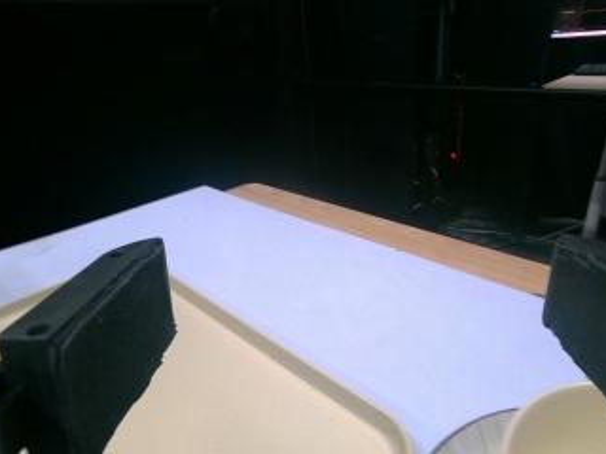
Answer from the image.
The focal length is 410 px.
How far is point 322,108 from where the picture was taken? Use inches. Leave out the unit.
62.7
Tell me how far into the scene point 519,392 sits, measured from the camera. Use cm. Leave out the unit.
27.0
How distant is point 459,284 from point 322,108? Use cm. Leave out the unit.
131.1
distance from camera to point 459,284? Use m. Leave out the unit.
0.389
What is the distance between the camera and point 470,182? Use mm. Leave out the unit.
1969
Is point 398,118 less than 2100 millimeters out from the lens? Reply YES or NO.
YES
